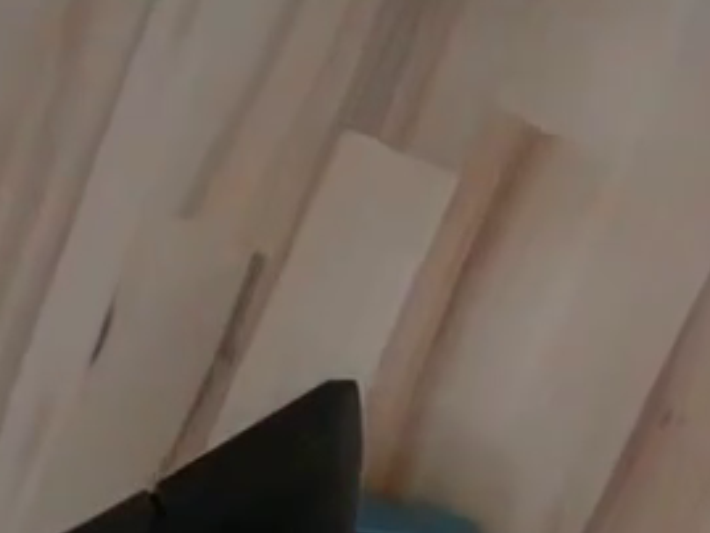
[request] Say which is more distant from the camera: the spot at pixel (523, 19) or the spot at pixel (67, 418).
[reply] spot at pixel (67, 418)
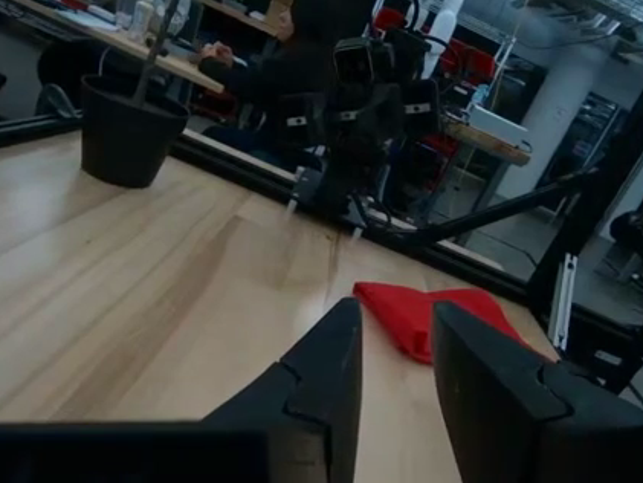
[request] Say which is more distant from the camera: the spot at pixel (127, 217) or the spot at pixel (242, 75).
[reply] spot at pixel (242, 75)
